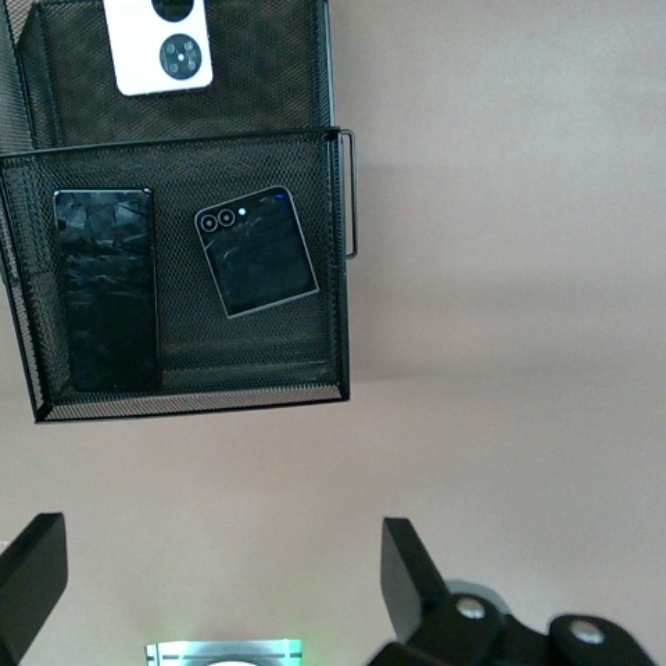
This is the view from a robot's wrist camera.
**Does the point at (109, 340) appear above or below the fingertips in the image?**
Above.

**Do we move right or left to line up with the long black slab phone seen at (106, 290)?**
Left.

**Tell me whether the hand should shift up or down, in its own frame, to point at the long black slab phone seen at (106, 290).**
Up.

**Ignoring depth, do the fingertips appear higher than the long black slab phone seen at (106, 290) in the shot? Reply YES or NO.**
NO.

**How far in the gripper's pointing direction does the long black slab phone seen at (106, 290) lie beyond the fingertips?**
Approximately 25.2 cm.

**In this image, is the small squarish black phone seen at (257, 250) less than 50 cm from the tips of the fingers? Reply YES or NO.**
YES.

